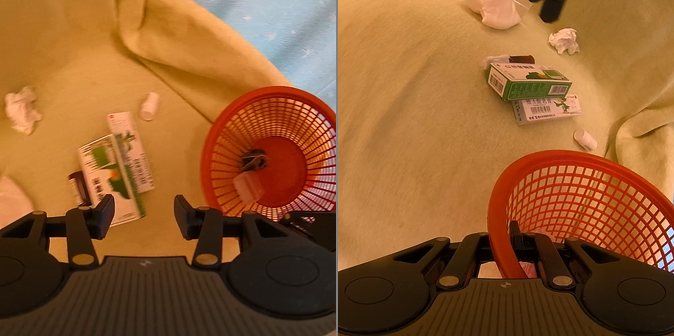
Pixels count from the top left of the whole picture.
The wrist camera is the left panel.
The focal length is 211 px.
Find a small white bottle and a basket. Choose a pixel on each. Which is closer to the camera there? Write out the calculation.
Small white bottle: at (149, 103), depth ~ 34.7 cm
Basket: at (275, 90), depth ~ 23.1 cm
Depths: 23.1 < 34.7
Answer: basket
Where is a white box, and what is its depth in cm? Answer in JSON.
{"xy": [129, 152], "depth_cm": 30.0}
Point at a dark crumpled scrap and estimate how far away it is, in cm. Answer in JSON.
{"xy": [254, 160], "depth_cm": 34.7}
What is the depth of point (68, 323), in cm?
3.5
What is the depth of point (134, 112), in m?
0.36
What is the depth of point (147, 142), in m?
0.35
